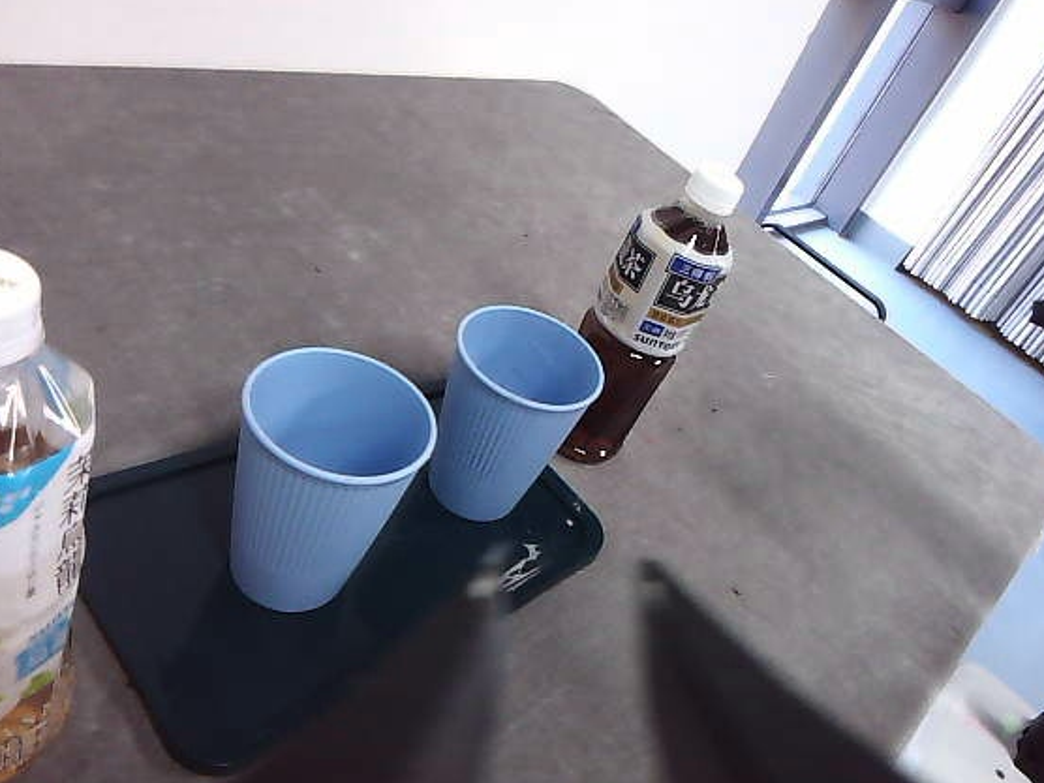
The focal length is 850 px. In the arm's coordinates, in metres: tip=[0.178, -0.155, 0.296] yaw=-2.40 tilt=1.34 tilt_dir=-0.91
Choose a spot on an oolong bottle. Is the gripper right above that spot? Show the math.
Oolong bottle: pixel (656, 308)
Going straight down, the gripper lands: below the image
Error right in the image ≈ 0.099 m
Error up in the image ≈ 0.361 m
Image right, in the arm's axes = (cos(yaw), sin(yaw)) = (cos(-2.40), sin(-2.40)) = (-0.737, -0.675)
Image up, in the arm's axes = (-sin(yaw), cos(yaw)) = (0.675, -0.737)
Move = error right × image right + error up × image up = 0.099 × (-0.737, -0.675) + 0.361 × (0.675, -0.737) = (0.171, -0.333) m
New position = tip + move = (0.178, -0.155) + (0.171, -0.333) = (0.349, -0.488) m
Distance to move = √(0.171² + (-0.333)²) = 0.374 m
Lined up (within 0.02 m)? 0.374 ≥ 0.02, so no
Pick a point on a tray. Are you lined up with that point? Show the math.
Tray: pixel (166, 686)
Going straight down, the gripper lands: below the image
Error right in the image ≈ -0.091 m
Error up in the image ≈ 0.145 m
Image right, in the arm's axes = (cos(yaw), sin(yaw)) = (cos(-2.40), sin(-2.40)) = (-0.737, -0.675)
Image up, in the arm's axes = (-sin(yaw), cos(yaw)) = (0.675, -0.737)
Move = error right × image right + error up × image up = -0.091 × (-0.737, -0.675) + 0.145 × (0.675, -0.737) = (0.165, -0.045) m
New position = tip + move = (0.178, -0.155) + (0.165, -0.045) = (0.343, -0.200) m
Distance to move = √(0.165² + (-0.045)²) = 0.171 m
Lined up (within 0.02 m)? 0.171 ≥ 0.02, so no
